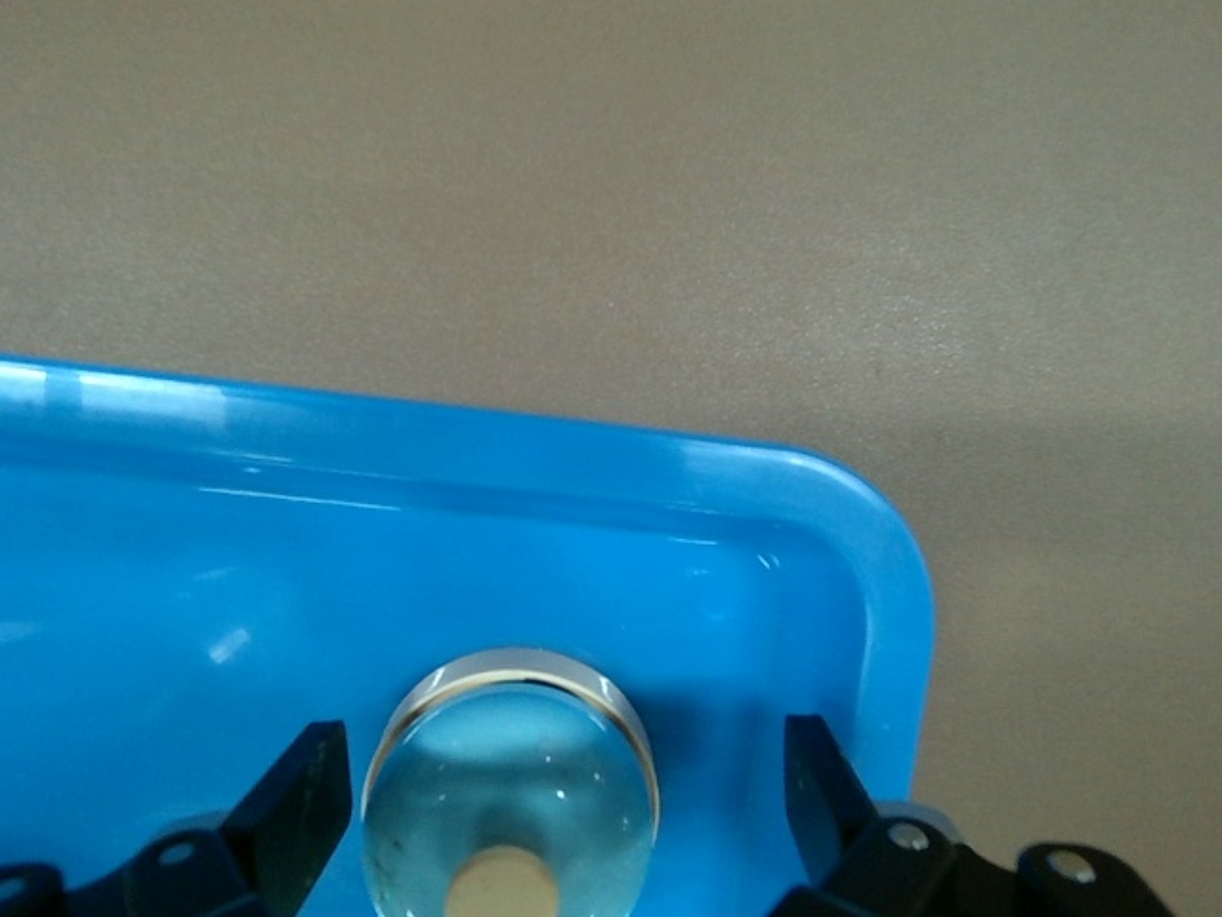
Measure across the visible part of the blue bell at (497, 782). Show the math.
Real size ~ 5.8 cm
Endpoints: (365, 782), (657, 782)
Apparent size = 657 - 365 = 292 px
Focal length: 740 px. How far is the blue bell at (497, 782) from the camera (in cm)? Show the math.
Depth = focal length * real size / apparent size = 740 * 5.8 / 292 = 14.7 cm
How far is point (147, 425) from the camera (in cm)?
13.0
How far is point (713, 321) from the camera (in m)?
0.17
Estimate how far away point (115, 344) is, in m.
0.16
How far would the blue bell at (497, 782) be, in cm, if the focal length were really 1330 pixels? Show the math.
Depth = focal length * real size / apparent size = 1330 * 5.8 / 292 = 26.4 cm
